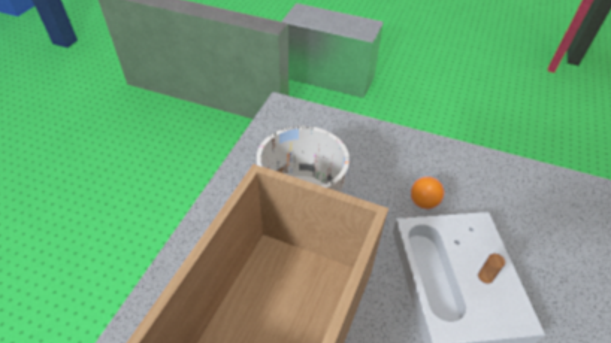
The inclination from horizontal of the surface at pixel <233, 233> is 90°.
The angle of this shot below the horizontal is 46°.
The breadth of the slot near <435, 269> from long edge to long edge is 28 millimetres.
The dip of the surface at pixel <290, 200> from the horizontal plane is 90°.
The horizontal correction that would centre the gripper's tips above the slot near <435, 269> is 184 millimetres.
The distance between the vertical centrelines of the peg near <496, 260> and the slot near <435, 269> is 39 millimetres.
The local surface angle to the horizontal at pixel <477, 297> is 0°.
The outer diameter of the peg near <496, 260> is 13 millimetres.
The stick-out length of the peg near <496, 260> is 24 millimetres.
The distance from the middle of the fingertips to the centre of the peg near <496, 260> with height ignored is 204 millimetres.
